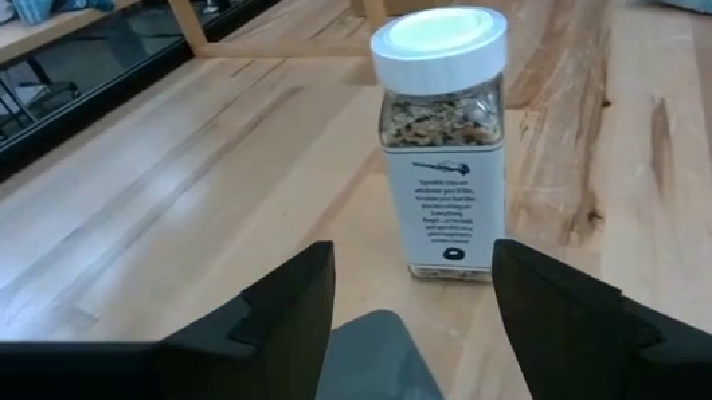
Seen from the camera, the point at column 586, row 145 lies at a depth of 25.1 centimetres.
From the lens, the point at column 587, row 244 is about 19.8 centimetres away.
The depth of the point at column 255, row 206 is 27.7 centimetres.
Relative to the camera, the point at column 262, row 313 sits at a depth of 6.9 centimetres.
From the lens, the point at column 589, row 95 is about 28.9 centimetres away.
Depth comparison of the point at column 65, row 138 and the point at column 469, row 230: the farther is the point at column 65, row 138.
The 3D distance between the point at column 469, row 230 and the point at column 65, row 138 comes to 42.6 centimetres.
